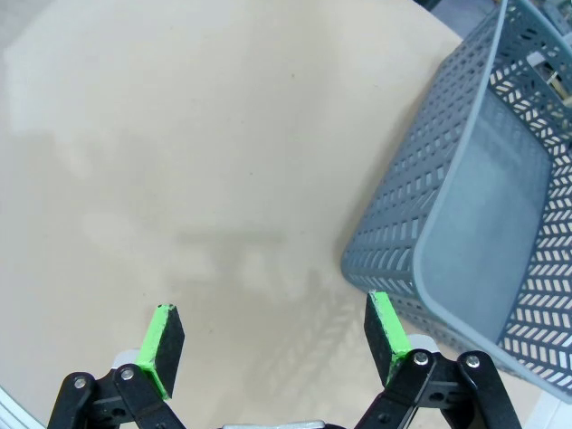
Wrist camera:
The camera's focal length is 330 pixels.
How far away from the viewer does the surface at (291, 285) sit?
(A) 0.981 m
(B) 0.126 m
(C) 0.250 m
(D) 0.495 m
(C)
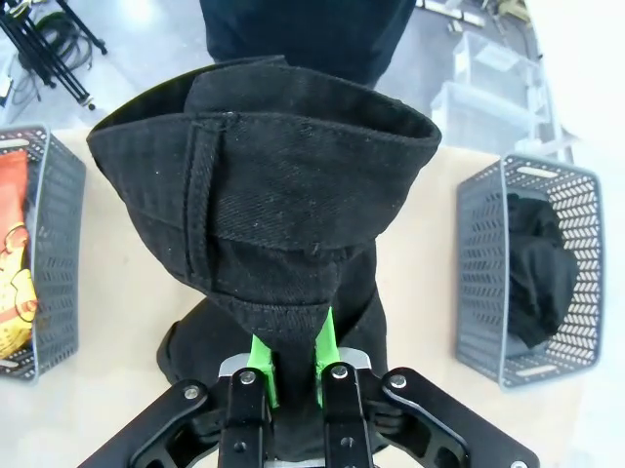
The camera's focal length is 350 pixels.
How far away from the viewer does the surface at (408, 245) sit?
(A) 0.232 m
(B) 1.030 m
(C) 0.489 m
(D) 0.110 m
(C)
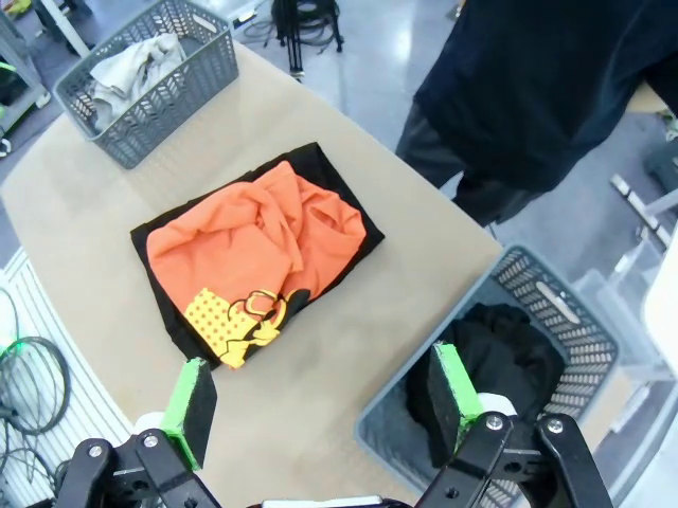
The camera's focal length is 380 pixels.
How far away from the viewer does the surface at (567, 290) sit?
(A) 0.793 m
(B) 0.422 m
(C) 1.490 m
(B)
